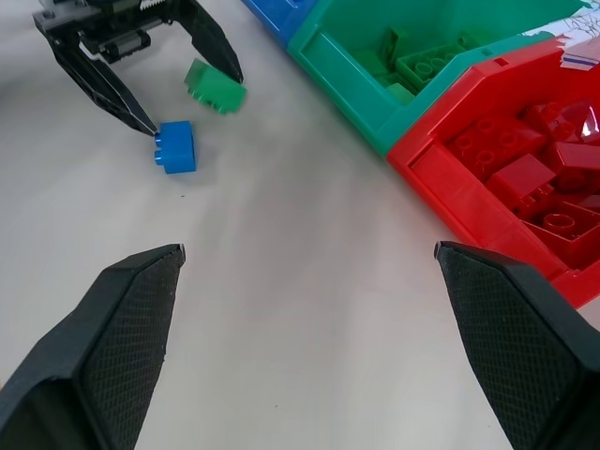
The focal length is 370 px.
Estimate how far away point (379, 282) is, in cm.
21.3
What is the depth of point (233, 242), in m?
0.22
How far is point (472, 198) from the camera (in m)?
0.20
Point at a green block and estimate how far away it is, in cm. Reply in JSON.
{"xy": [211, 88], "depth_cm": 25.6}
